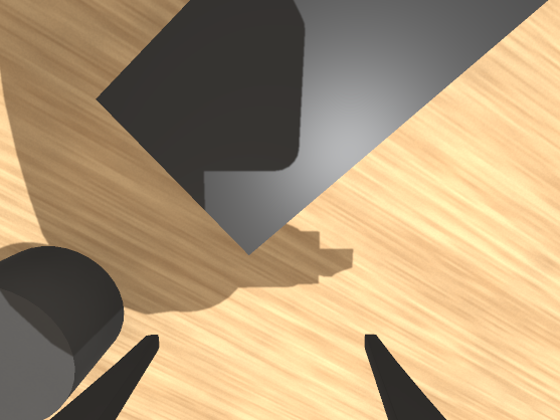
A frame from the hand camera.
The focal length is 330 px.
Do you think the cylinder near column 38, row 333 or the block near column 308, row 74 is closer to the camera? block
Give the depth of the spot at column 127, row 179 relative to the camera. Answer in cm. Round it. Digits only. 14
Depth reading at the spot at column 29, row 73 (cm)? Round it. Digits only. 13
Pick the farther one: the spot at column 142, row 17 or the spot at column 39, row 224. spot at column 39, row 224
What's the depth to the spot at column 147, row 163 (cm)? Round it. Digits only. 14
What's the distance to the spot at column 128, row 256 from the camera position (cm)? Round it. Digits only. 15
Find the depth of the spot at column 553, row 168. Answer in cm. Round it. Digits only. 13
